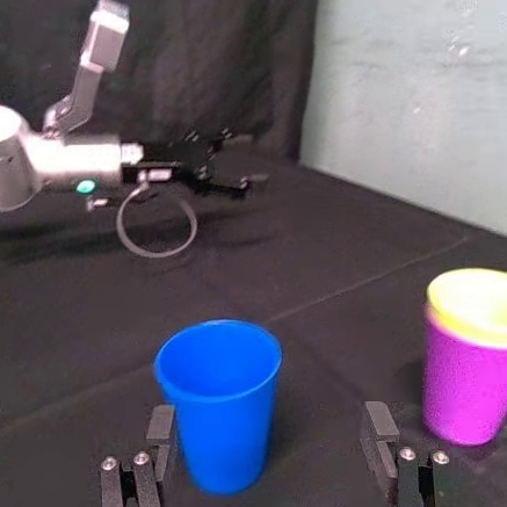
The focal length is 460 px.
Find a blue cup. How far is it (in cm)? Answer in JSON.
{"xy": [218, 400], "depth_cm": 21.0}
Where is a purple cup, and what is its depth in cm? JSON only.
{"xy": [475, 382], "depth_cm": 24.7}
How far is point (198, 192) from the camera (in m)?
0.475
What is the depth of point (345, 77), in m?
1.057
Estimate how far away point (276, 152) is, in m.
1.038
